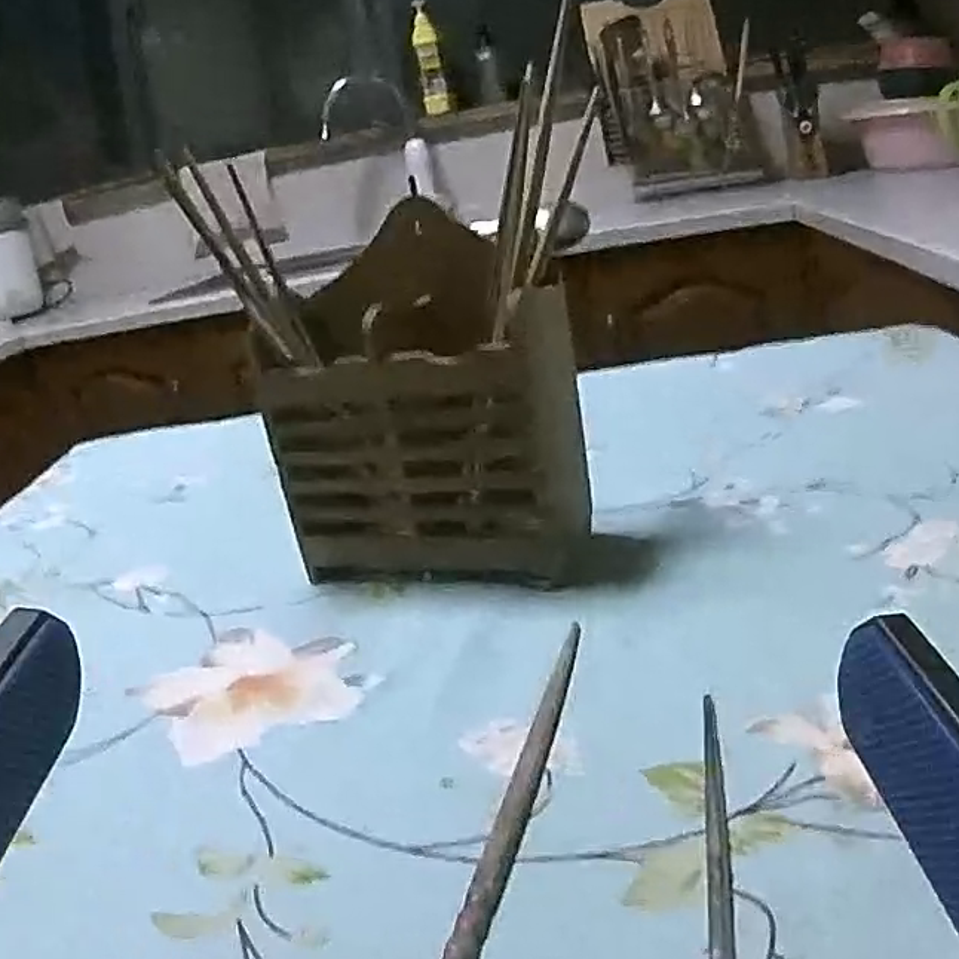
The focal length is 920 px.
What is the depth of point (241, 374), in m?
1.588
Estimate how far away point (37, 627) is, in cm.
9.9
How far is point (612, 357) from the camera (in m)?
1.479
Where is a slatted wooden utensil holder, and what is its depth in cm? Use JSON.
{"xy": [429, 449], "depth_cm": 42.5}
